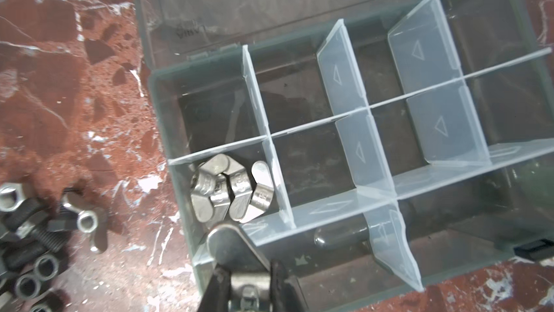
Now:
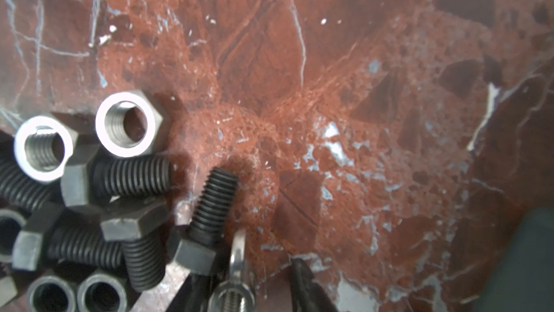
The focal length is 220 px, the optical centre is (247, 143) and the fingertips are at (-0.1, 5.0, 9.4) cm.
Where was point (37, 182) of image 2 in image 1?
out of view
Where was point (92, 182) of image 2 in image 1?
[7, 226]
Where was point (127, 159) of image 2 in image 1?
[17, 208]
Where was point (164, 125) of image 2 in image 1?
[25, 186]
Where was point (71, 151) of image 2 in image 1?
out of view
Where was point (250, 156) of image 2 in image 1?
[70, 168]
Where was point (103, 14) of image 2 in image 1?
out of view
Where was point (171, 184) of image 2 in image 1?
[44, 204]
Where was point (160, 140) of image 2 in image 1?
[30, 192]
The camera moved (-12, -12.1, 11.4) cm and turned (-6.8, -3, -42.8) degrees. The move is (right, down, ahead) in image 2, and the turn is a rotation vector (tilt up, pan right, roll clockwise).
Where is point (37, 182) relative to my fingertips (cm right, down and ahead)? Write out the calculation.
Same point in image 1: out of view, so can't triangulate
Estimated depth ≈ 8.7 cm
Right of the camera = (x - centre x) * depth / focal length = (37 - 247) * 8.7 / 220 = -8.3 cm
Down from the camera = (y - centre y) * depth / focal length = (182 - 143) * 8.7 / 220 = 1.5 cm
From the fingertips = (right, down, depth) - fingertips = (-8.3, 1.5, 8.7) - (-0.1, 5.0, 9.4) = (-8.2, -3.5, -0.7) cm
Between the fingers? no
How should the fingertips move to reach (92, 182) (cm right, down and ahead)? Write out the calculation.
Same point in image 1: (7, 226)
Lens distortion: small
Without the rotation = (7, 226) rotated by (6.8, 3, 42.8) degrees = (44, 26)
Parallax in y = 26 - 182 = -156 px
Pixels from centre = 26 - 143 = -117 px
Depth = (focal length * move down - pixels from centre * move ahead) / parallax = (220 * (-12.1) - (-117) * 11.4) / (-156) = (-2662 - (-1333.8)) / (-156) = -1328.2 / (-156) = 8.5 cm
Right of the camera = (x - centre x) * depth / focal length = (92 - 247) * 8.5 / 220 = -6.0 cm
Down from the camera = (y - centre y) * depth / focal length = (182 - 143) * 8.5 / 220 = 1.5 cm
From the fingertips = (right, down, depth) - fingertips = (-6.0, 1.5, 8.5) - (-0.1, 5.0, 9.4) = (-5.9, -3.5, -0.9) cm
Between the fingers? no
